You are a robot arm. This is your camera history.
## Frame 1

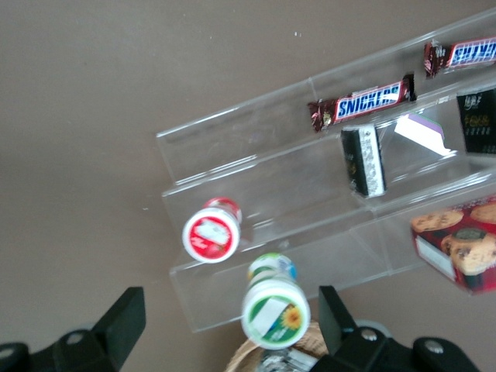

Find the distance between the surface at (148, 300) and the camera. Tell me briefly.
495 mm.
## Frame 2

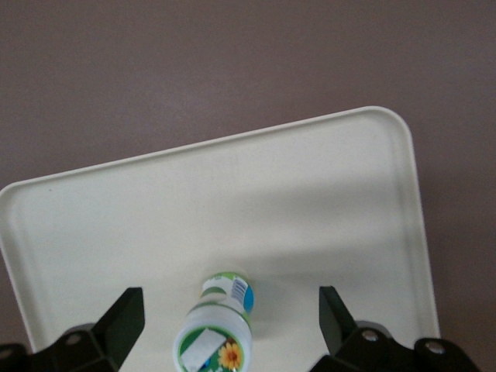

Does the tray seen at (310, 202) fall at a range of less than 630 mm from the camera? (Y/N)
Y
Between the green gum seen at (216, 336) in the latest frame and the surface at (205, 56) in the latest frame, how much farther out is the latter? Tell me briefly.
Around 62 mm, I think.
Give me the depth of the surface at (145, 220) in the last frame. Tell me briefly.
I'd say 282 mm.
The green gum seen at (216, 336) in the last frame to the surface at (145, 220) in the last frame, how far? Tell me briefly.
I get 132 mm.
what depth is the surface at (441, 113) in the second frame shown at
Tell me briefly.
About 258 mm from the camera.
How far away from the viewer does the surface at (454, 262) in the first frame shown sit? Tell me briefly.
The depth is 239 mm.
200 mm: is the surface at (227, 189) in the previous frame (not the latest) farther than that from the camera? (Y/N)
Y
